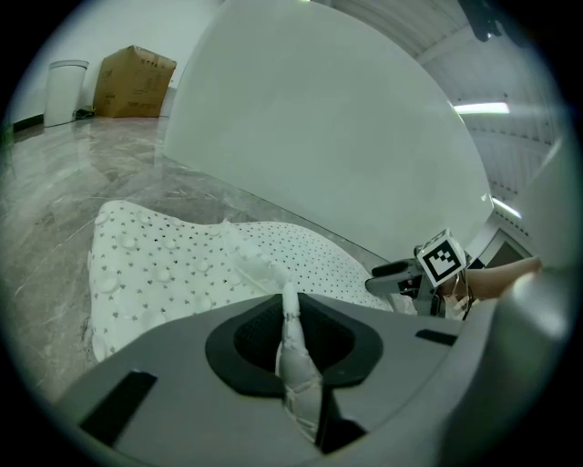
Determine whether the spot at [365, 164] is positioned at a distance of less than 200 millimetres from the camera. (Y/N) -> N
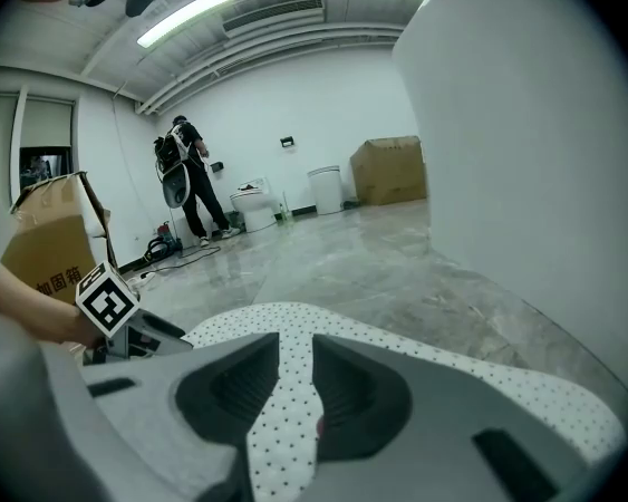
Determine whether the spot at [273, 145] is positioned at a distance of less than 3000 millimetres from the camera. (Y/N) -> Y
